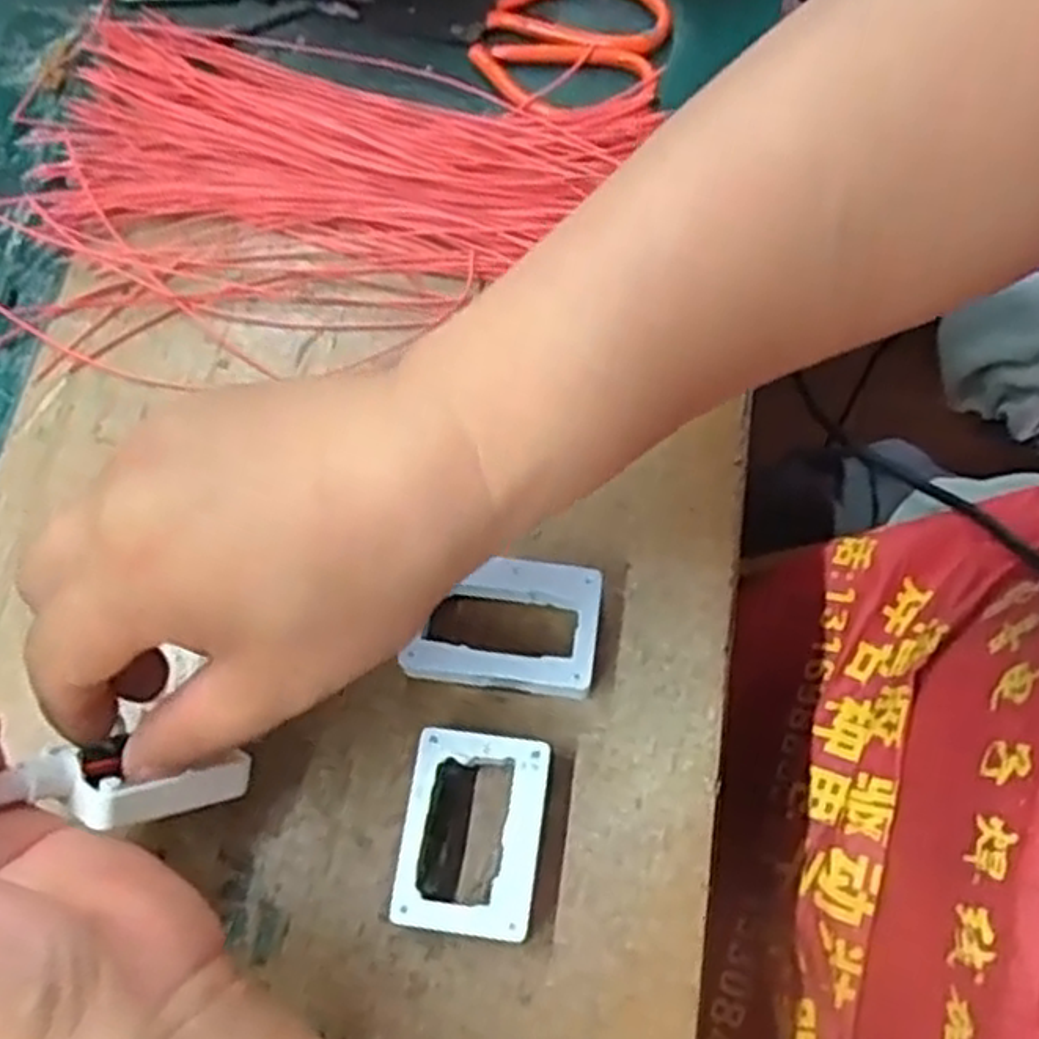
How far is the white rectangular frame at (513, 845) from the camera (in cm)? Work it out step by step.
Edges: (485, 733), (455, 936)
Actual span ≈ 6.1 cm
Span in the image = sqrt((485 - 455)^2 + (936 - 733)^2) = 205 px
Focal length ≈ 1010 px
Depth = focal length * actual span / span in the image = 1010 * 6.1 / 205 = 30.1 cm
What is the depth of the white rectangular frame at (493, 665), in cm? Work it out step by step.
Edges: (399, 655), (597, 654)
Actual span ≈ 6.3 cm
Span in the image = sqrt((597 - 399)^2 + (655 - 654)^2) = 198 px
Depth = focal length * actual span / span in the image = 1010 * 6.3 / 198 = 32.1 cm
